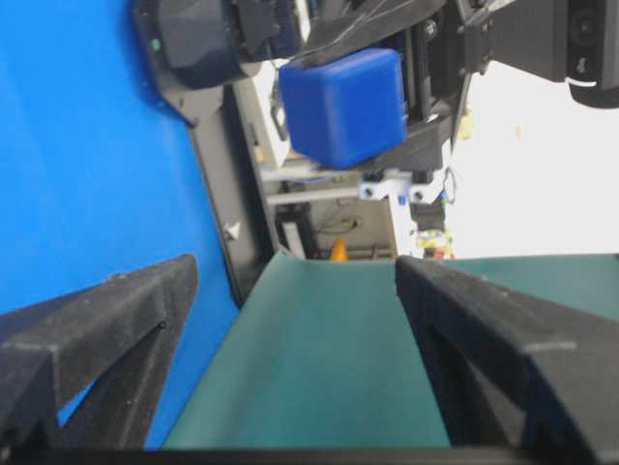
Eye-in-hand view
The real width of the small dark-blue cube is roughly 51mm.
